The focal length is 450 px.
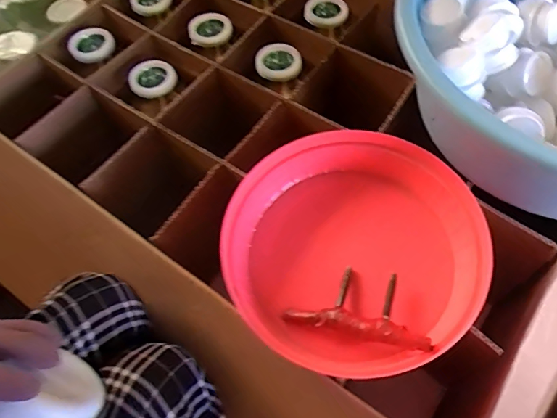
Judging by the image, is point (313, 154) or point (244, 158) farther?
point (244, 158)

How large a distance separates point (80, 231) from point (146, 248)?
108 millimetres

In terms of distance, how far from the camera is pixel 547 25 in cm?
42.6

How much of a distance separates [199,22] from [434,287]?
460mm

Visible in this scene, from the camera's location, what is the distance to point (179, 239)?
48.1cm

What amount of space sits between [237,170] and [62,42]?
33.0 centimetres

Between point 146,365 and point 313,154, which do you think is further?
point 313,154

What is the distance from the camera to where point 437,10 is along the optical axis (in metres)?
0.410

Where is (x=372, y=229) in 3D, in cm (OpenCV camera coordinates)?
(9.3, 2.1, 44.6)

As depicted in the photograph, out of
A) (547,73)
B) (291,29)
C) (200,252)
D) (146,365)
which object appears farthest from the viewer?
(291,29)

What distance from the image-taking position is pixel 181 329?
1.555 feet

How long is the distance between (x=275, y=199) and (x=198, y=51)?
283 mm

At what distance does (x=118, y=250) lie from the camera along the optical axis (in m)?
0.480

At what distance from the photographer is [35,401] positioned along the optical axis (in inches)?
10.90

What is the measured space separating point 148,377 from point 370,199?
263mm

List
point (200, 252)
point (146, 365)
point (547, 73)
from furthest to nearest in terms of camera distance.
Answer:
point (200, 252) → point (547, 73) → point (146, 365)

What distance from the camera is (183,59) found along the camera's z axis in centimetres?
63.2

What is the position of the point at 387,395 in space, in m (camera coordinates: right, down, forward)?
(0.132, 0.227, 0.544)

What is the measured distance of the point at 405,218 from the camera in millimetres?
447

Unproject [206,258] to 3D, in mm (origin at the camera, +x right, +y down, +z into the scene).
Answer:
(-82, 56, 510)

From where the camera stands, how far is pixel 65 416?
29.2 centimetres

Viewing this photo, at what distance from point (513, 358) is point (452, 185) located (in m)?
0.161

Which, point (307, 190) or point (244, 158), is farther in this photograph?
point (244, 158)
